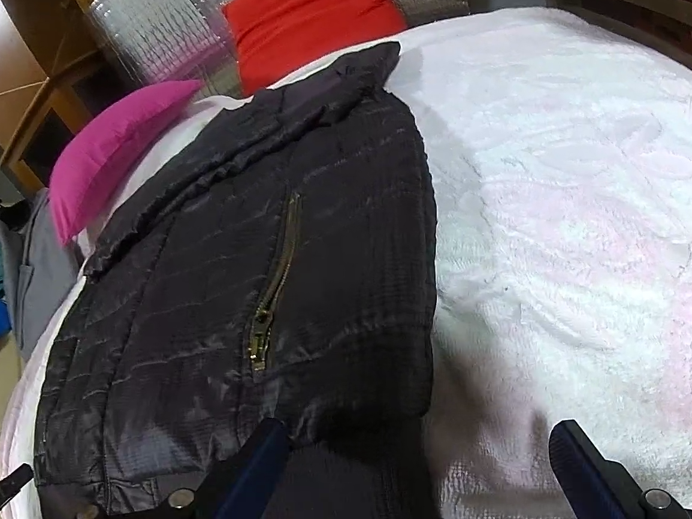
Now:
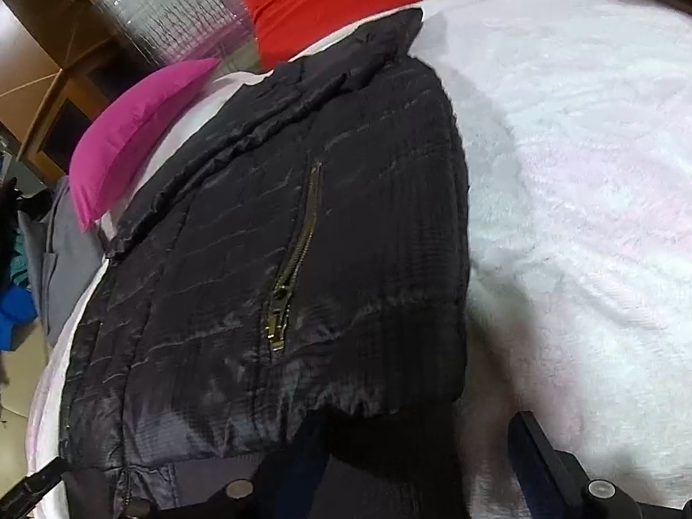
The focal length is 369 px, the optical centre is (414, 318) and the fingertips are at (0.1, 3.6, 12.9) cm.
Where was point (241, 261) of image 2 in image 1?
[222, 285]
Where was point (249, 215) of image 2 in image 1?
[229, 241]
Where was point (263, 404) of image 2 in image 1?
[245, 420]
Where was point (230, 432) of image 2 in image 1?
[213, 447]
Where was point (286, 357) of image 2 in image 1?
[267, 376]
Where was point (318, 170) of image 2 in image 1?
[296, 201]
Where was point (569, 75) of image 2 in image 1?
[536, 113]
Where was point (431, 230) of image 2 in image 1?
[403, 262]
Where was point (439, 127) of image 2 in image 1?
[412, 165]
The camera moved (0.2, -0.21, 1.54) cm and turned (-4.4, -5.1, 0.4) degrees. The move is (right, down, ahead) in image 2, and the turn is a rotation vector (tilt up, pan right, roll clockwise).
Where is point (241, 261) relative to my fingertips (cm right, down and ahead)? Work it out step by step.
Match in image 1: (222, 285)
Lens distortion: too large to triangulate
Depth ≈ 20.5 cm
Right of the camera ≈ -10.6 cm
Down from the camera ≈ -3.5 cm
Offset = (right, down, depth) - fingertips = (-10.6, -3.5, 20.5) - (0.1, 3.6, 12.9) = (-10.7, -7.1, 7.6) cm
Between the fingers? no
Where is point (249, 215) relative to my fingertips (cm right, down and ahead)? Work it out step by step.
Match in image 1: (229, 241)
Lens distortion: too large to triangulate
Depth ≈ 23.2 cm
Right of the camera ≈ -11.5 cm
Down from the camera ≈ -7.2 cm
Offset = (right, down, depth) - fingertips = (-11.5, -7.2, 23.2) - (0.1, 3.6, 12.9) = (-11.6, -10.8, 10.3) cm
Between the fingers? no
